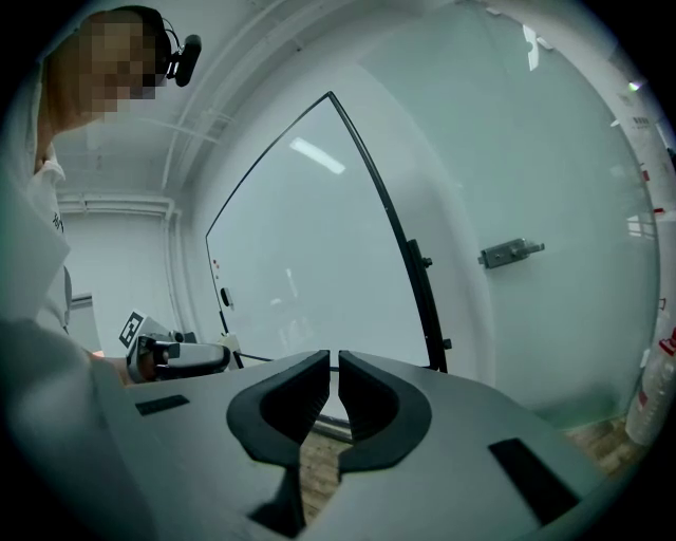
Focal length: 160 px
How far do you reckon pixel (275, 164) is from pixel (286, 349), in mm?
737 millimetres
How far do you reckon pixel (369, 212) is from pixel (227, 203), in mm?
808 millimetres
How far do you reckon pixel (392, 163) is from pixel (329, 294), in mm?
634 millimetres
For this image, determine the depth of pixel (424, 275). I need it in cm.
32.2 centimetres
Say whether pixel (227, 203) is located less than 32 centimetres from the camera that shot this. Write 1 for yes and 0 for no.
0
